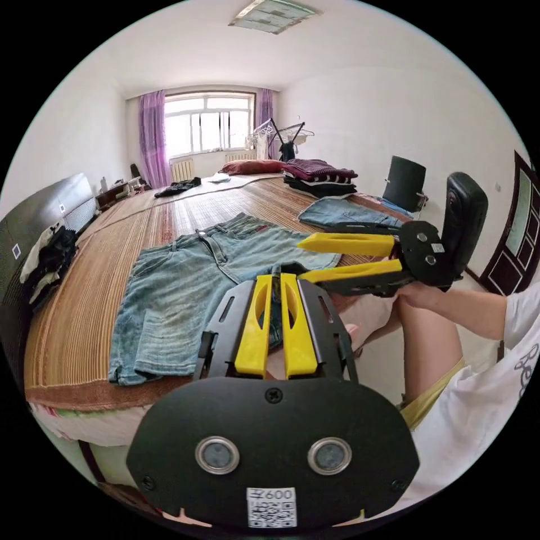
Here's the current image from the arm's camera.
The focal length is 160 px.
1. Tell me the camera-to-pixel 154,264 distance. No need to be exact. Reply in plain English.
60cm from the camera.
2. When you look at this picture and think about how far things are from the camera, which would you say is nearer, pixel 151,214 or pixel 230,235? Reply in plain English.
Pixel 230,235 sits closer.
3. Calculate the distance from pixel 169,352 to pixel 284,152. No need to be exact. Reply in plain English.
Around 562cm.
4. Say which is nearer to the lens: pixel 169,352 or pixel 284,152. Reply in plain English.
Pixel 169,352 is the nearer one.
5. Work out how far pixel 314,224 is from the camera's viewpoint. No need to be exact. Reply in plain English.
Somewhere near 89cm.
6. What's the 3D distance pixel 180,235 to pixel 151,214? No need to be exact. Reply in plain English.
They're about 74cm apart.
